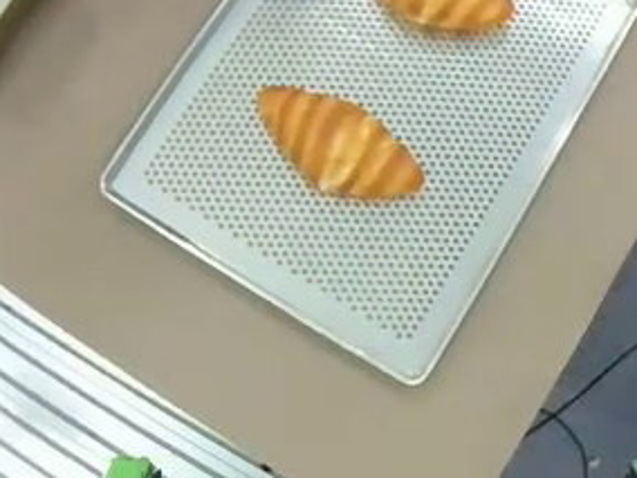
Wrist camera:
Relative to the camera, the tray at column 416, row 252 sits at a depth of 64.9 cm.
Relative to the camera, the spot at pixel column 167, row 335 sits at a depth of 64.3 cm.
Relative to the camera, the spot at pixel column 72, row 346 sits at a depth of 77.9 cm.
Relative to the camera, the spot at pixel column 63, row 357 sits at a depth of 77.7 cm.
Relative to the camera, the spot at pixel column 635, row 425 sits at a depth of 152.5 cm.
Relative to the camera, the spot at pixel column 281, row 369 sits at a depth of 63.9 cm.
